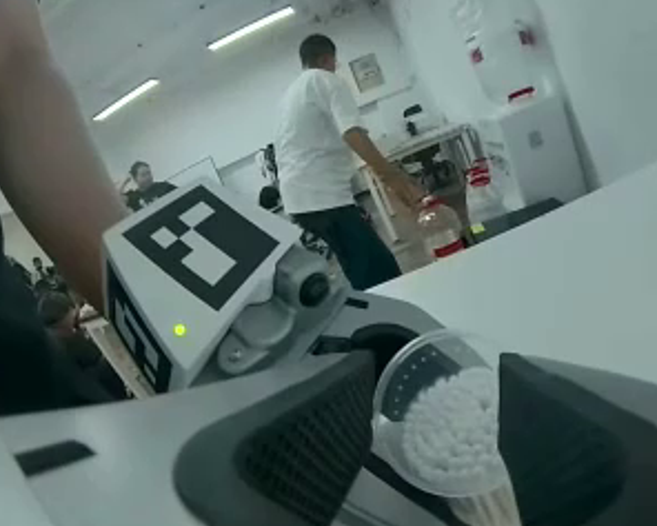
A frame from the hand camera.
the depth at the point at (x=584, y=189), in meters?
1.03
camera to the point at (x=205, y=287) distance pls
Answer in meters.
0.14
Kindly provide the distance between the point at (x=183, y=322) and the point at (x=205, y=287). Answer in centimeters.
2
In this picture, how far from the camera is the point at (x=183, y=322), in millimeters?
128
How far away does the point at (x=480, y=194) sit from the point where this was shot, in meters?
1.63
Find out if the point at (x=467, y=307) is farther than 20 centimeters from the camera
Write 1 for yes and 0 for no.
1
